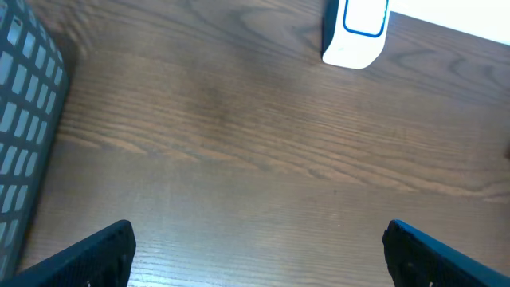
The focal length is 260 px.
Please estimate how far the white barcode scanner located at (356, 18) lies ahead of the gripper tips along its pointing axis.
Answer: About 0.375 m, forward only.
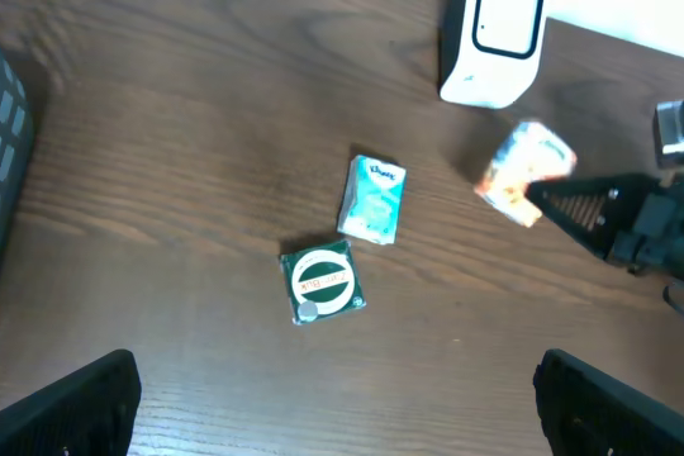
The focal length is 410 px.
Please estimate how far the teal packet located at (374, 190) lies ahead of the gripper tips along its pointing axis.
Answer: About 0.287 m, forward only.
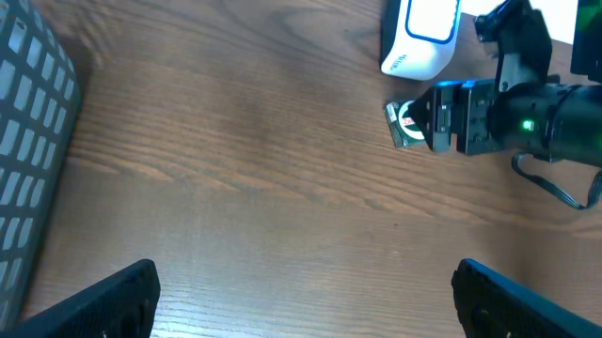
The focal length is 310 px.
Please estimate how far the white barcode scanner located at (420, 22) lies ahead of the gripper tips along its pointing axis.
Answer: About 0.375 m, forward only.
